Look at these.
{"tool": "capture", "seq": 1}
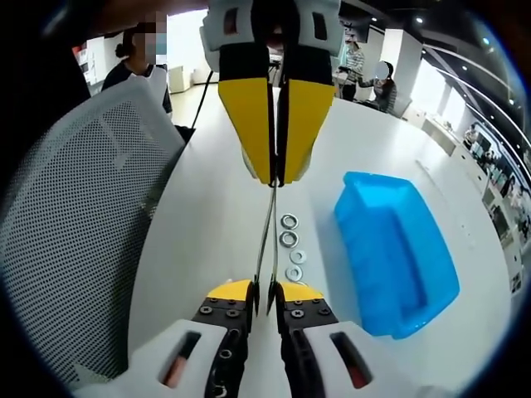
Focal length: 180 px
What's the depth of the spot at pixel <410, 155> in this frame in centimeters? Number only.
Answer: 36.7
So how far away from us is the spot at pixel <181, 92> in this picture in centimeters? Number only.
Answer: 306.2
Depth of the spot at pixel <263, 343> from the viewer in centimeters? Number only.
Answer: 10.6
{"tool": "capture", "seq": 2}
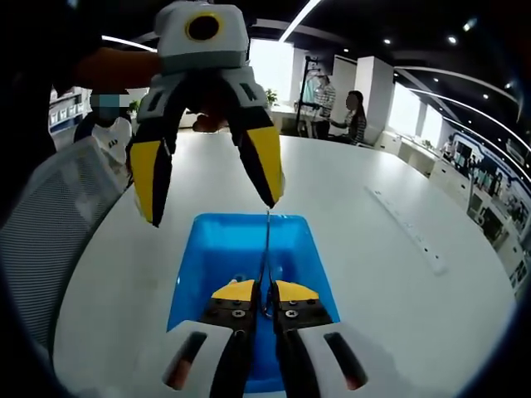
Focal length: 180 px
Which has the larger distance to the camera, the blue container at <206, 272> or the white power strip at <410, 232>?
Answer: white power strip
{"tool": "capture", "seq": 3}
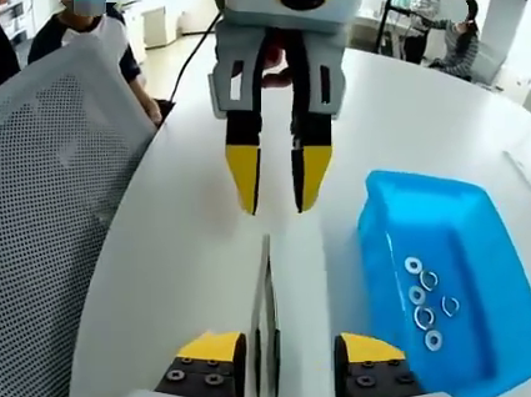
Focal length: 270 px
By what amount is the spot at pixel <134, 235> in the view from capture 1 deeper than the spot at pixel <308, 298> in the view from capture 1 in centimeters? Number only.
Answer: 8.5
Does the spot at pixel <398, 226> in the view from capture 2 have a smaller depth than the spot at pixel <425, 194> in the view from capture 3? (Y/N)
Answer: N
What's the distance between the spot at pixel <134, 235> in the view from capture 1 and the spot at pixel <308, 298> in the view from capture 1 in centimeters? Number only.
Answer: 20.3
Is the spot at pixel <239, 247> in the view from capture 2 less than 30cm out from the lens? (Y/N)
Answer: Y
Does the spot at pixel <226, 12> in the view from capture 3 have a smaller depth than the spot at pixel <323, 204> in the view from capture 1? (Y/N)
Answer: Y
